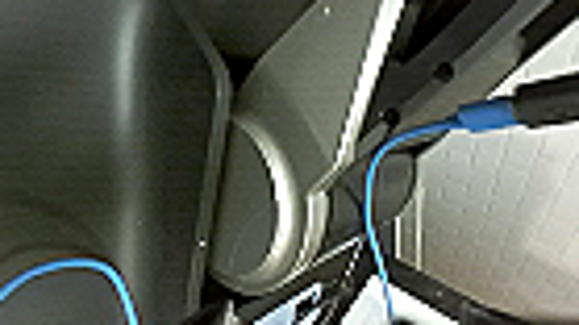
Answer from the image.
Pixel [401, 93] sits 18 centimeters from the camera.
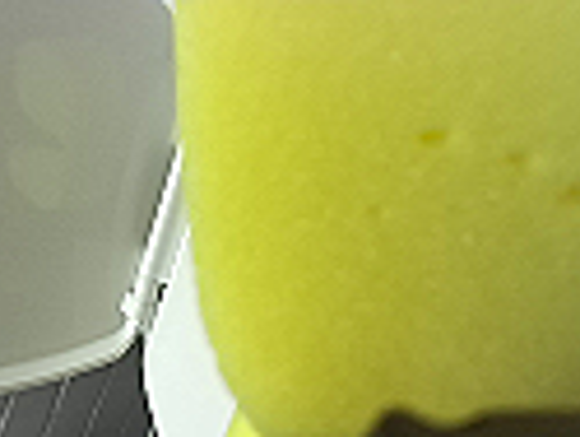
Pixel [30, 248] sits 31 centimeters from the camera.
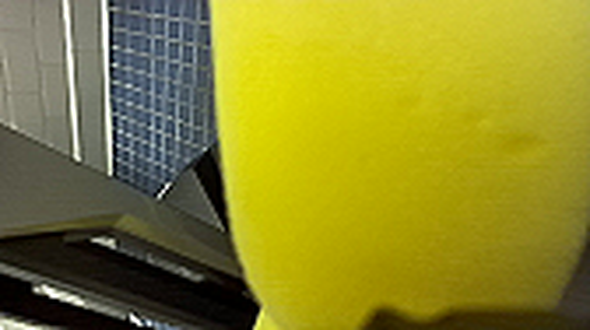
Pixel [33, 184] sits 19 centimeters from the camera.
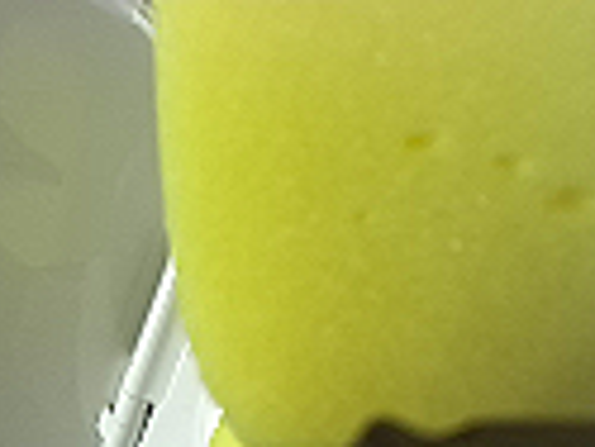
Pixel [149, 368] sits 26 centimeters from the camera.
